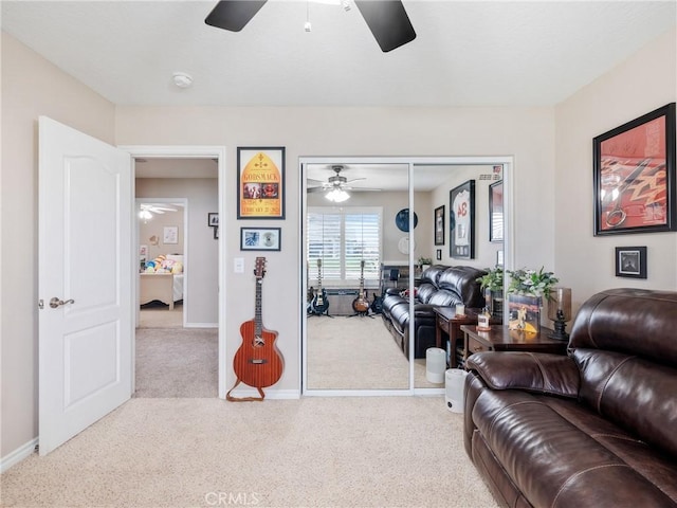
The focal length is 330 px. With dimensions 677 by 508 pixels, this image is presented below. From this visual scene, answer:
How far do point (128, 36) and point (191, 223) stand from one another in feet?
11.9

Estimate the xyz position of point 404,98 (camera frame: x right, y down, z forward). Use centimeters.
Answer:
(53, -124, 262)

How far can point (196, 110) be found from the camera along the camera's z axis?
2.75 m

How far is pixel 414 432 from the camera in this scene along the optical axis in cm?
224

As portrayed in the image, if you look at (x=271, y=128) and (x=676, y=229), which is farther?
(x=271, y=128)

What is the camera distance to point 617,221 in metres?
2.12

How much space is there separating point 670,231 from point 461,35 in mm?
1570

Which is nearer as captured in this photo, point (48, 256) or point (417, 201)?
point (48, 256)

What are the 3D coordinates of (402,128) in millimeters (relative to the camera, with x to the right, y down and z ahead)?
(543, -1064, 2775)

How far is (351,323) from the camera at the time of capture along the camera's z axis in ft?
10.5

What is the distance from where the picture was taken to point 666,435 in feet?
4.20

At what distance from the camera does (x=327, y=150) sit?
9.10 ft

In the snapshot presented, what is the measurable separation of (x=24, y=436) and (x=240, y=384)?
1.33 meters

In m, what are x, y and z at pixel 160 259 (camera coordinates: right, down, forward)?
(-4.20, 0.14, 7.71)

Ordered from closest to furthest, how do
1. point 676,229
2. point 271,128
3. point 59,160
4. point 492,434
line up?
point 492,434, point 676,229, point 59,160, point 271,128

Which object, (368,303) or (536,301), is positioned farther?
(368,303)

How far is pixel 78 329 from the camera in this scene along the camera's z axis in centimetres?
221

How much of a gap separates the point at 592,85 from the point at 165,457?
378 centimetres

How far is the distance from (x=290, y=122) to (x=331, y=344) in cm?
200

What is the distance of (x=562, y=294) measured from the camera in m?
2.32

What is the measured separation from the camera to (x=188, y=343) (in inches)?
171

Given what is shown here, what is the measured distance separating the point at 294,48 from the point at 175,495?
8.36ft

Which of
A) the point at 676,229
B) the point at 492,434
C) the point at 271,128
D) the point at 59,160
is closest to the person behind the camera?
the point at 492,434
